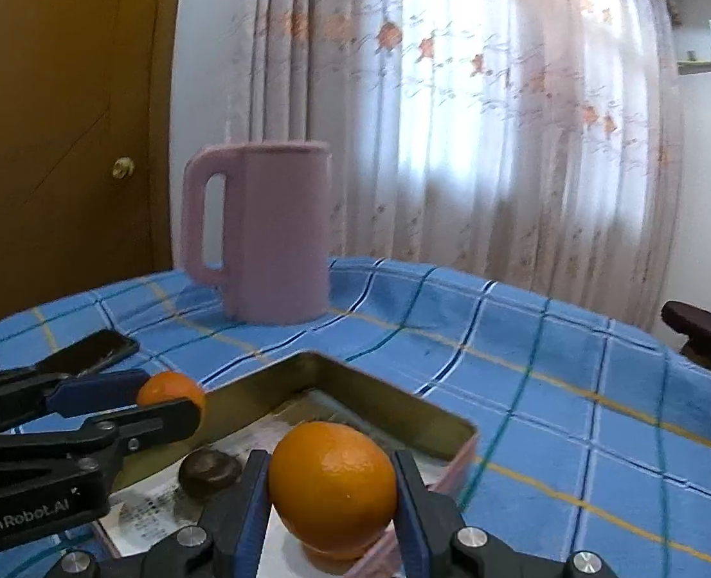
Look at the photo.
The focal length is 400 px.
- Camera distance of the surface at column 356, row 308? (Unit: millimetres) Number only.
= 505
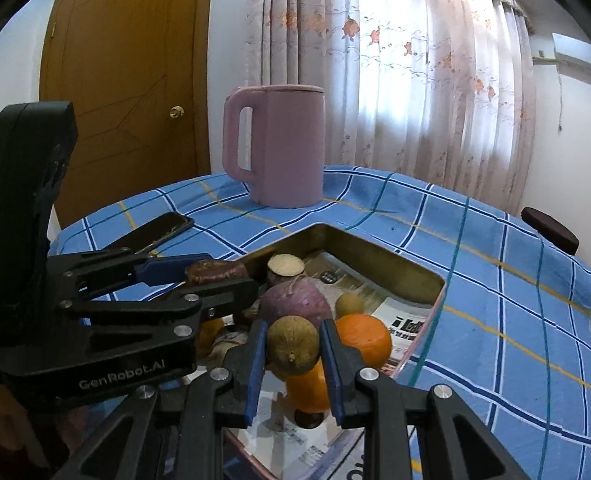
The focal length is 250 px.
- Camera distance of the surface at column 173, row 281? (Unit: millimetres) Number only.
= 152
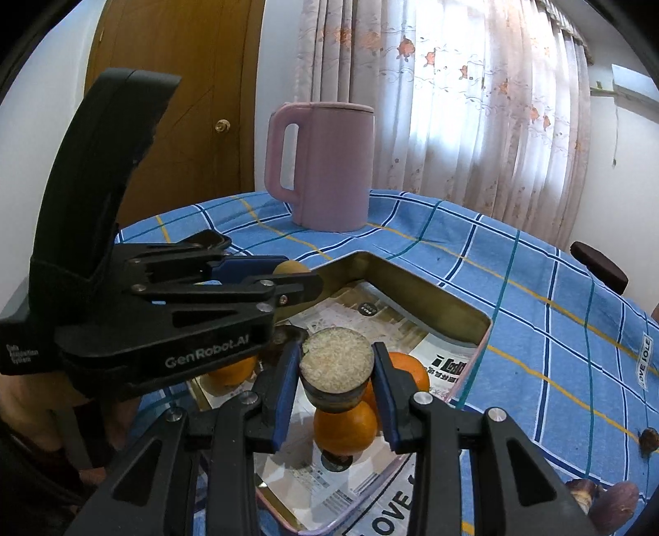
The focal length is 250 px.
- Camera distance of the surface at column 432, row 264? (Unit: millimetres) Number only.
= 337
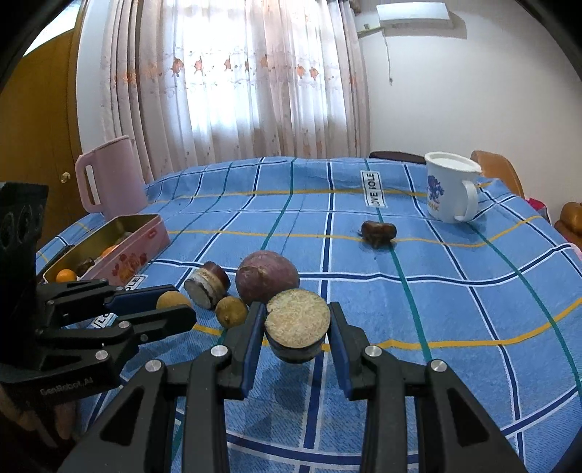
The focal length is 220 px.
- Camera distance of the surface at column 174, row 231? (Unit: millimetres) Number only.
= 336
